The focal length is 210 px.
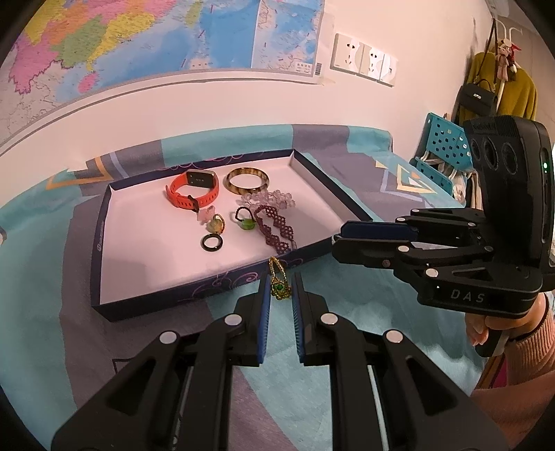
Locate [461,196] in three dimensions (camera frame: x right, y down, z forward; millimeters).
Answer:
(779, -118, 660)

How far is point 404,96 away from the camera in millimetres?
511

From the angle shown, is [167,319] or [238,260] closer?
[167,319]

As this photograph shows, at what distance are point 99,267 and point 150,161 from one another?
0.699 feet

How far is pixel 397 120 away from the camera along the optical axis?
1.882 feet

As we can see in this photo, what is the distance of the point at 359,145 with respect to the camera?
52.0cm

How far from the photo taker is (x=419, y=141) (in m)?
0.73

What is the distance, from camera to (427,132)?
0.69 meters

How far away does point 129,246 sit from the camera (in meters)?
0.19

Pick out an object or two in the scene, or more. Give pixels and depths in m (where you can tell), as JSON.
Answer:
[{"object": "green stone", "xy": [280, 286], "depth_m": 0.131}, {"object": "shallow dark blue box tray", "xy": [103, 239], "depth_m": 0.176}, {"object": "purple beaded bracelet", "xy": [275, 227]}, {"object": "orange watch", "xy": [193, 189], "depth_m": 0.279}, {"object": "brown bangle", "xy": [248, 180]}, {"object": "black ring", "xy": [212, 241]}]

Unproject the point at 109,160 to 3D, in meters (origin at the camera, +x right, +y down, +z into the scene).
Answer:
(-0.276, -0.104, 0.254)

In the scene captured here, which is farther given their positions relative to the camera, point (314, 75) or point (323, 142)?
point (323, 142)

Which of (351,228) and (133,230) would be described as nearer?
(351,228)

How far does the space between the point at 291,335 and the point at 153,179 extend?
0.855ft

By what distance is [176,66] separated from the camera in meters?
0.23

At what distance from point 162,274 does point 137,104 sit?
26.9 centimetres

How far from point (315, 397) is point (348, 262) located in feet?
0.36

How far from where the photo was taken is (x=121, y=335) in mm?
128
